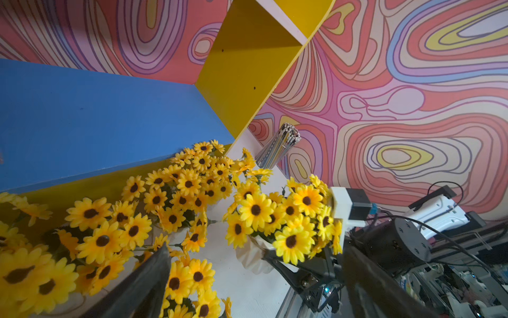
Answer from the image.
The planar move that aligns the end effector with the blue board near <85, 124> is 25 centimetres to the left and 1 centimetre up.
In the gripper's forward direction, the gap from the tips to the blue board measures 19 centimetres.
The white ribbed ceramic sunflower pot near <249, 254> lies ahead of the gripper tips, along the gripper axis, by 11 centimetres.
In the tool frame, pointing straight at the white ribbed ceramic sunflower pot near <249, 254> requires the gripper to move down.
